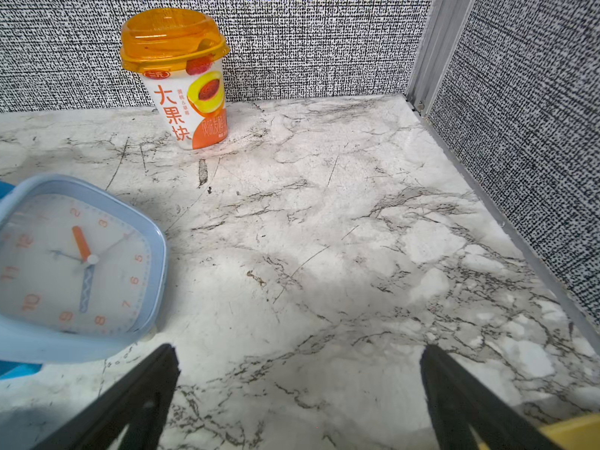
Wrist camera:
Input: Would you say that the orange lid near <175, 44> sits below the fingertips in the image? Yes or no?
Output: no
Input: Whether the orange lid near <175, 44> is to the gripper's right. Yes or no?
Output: no
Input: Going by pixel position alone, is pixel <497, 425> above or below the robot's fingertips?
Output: below
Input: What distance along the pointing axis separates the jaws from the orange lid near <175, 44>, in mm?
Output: 202
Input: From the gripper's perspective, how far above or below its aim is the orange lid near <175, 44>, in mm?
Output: up 119
